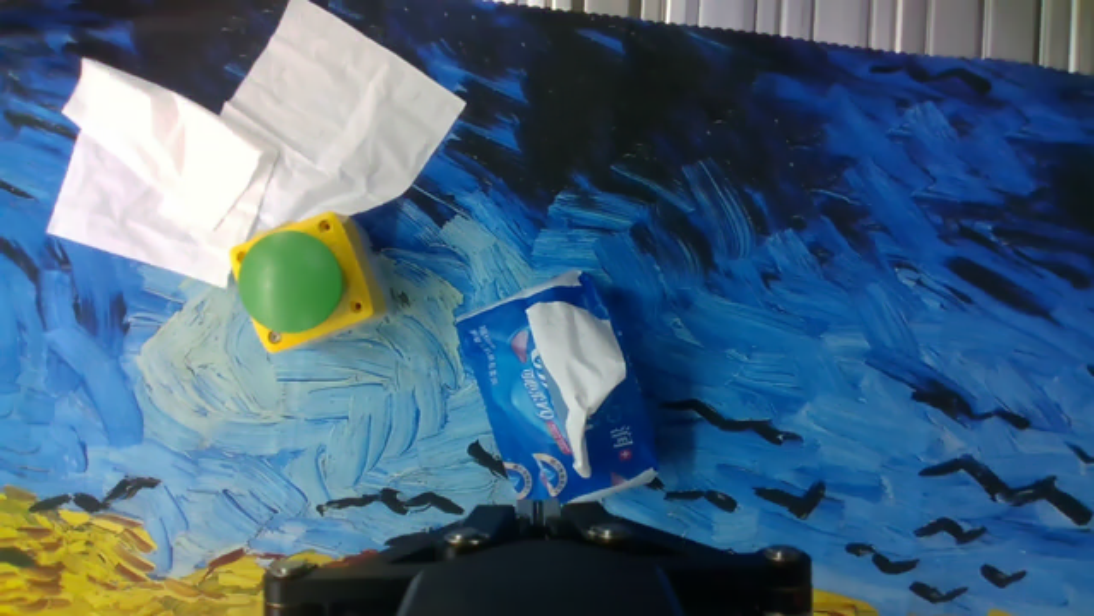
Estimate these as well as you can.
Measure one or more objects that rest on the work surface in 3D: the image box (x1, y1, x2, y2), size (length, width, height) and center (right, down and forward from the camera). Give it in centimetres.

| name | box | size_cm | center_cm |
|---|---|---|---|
| white tissue | [525, 301, 627, 479] | [10.5, 4.8, 8.2] | [2.5, 4.4, 49.1] |
| blue tissue pack | [456, 272, 656, 503] | [13.9, 9.6, 6.9] | [0.8, 5.5, 49.8] |

